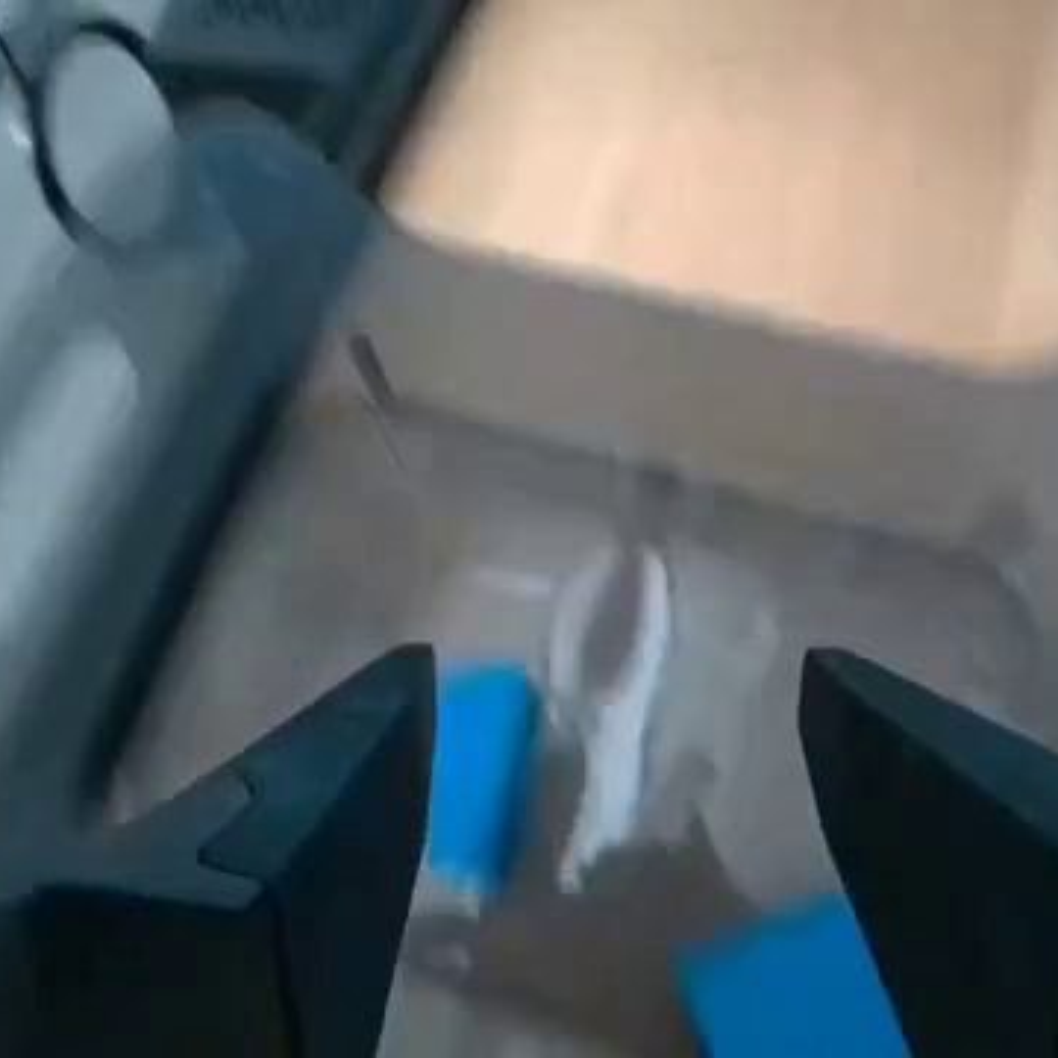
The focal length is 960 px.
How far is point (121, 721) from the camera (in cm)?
20.9
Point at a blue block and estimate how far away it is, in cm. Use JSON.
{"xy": [483, 703], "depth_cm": 18.5}
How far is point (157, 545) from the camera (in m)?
0.207
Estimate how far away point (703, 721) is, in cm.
20.2
